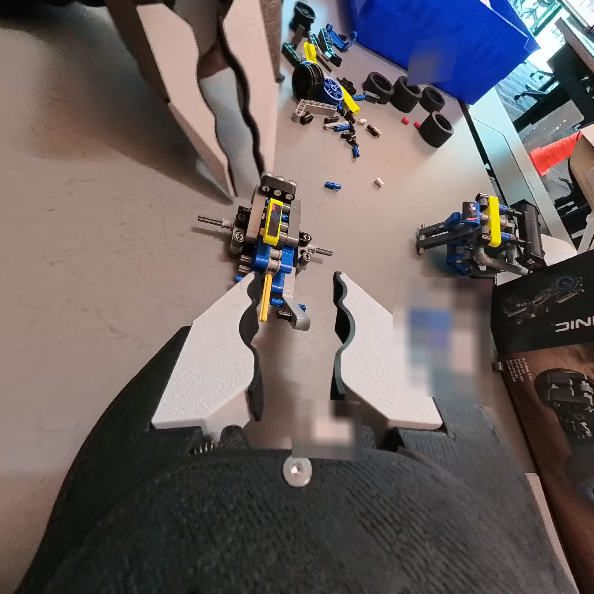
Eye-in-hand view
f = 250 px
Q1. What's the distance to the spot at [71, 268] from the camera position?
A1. 142 mm from the camera.

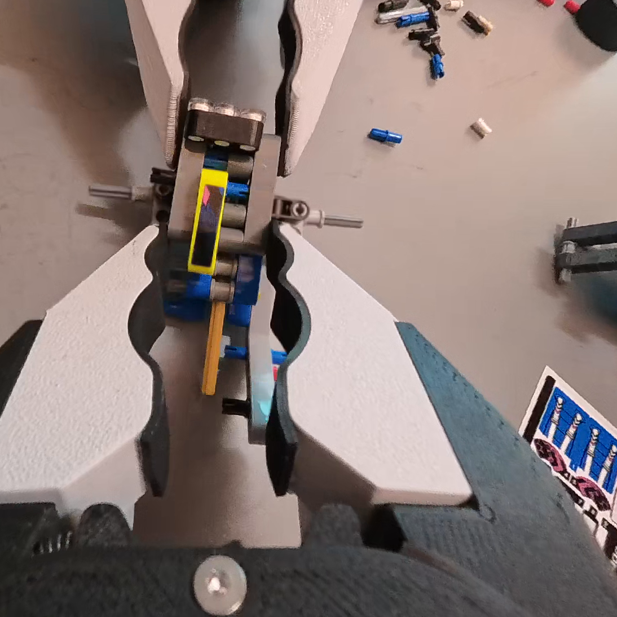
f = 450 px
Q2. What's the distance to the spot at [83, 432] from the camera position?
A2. 66 mm from the camera.

